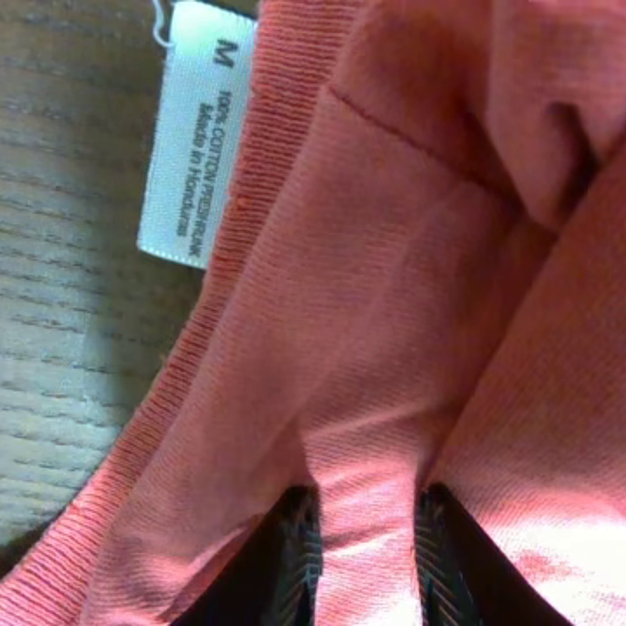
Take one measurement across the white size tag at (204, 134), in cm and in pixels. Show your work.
Physical size ≈ 1.1 cm
Opposite edges: (155, 128), (239, 139)
Size in pixels = √((239 - 155)² + (139 - 128)²) = 85 px
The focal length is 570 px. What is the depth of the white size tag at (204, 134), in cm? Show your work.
Distance from the camera = focal length · physical size / size in pixels = 570 · 1.1 / 85 = 7.4 cm
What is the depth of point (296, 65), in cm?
7.0
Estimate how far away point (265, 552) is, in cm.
6.9
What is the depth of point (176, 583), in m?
0.096
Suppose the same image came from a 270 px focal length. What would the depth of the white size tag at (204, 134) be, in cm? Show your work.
Distance from the camera = focal length · physical size / size in pixels = 270 · 1.1 / 85 = 3.5 cm
